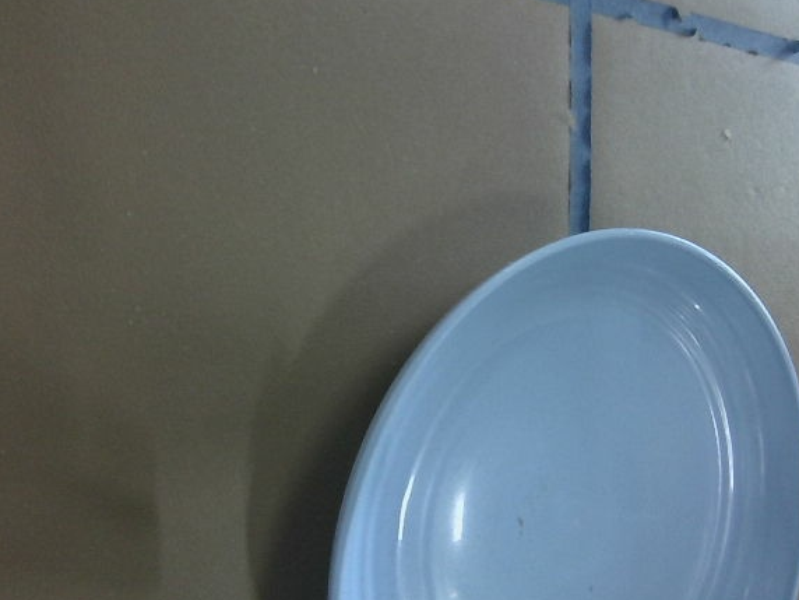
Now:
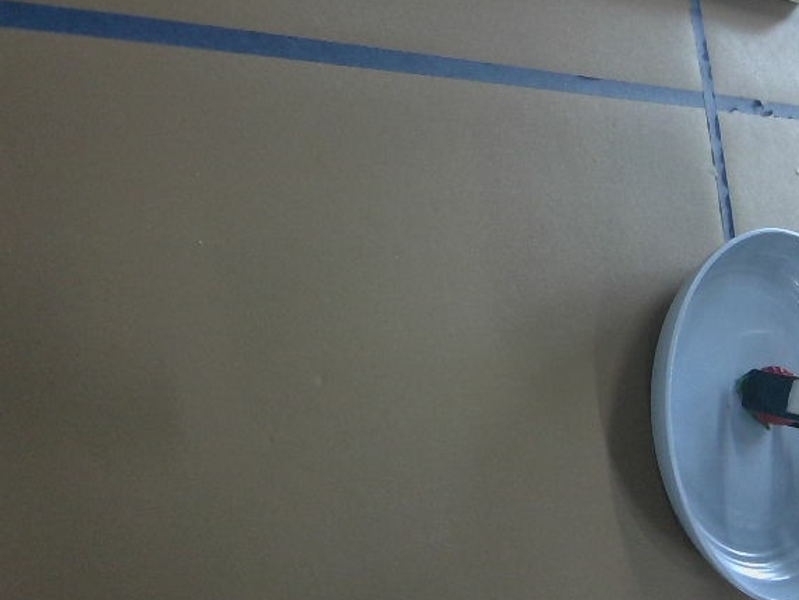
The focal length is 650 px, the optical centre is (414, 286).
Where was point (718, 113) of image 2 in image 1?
[594, 19]
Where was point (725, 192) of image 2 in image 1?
[584, 155]
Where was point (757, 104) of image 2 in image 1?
[671, 14]
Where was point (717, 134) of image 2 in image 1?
[585, 55]
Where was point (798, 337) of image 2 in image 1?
[674, 401]
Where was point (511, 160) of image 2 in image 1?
[95, 48]
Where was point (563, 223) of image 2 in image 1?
[213, 184]
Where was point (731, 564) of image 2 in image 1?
out of view
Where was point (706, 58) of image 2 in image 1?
out of view
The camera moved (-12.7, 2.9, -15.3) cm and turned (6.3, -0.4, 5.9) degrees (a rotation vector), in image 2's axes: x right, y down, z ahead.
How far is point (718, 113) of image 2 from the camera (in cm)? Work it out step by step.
Match in image 1: (594, 19)
Lens distortion: small
Without the rotation = (594, 19) rotated by (-6.3, 0.4, -5.9) degrees = (568, 82)
Parallax in x = 568 - 718 = -150 px
Pixels from centre = 568 - 414 = 154 px
Depth = (focal length · move right - pixels from centre · move ahead) / parallax = (650 · (-12.7) - 154 · (-15.3)) / (-150) = (-8255 - (-2356.2)) / (-150) = -5898.8 / (-150) = 39.3 cm
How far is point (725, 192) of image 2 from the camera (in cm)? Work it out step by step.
Match in image 1: (584, 155)
Lens distortion: small
Without the rotation = (584, 155) rotated by (-6.3, 0.4, -5.9) degrees = (575, 211)
Parallax in x = 575 - 725 = -150 px
Pixels from centre = 575 - 414 = 161 px
Depth = (focal length · move right - pixels from centre · move ahead) / parallax = (650 · (-12.7) - 161 · (-15.3)) / (-150) = (-8255 - (-2463.3)) / (-150) = -5791.7 / (-150) = 38.6 cm
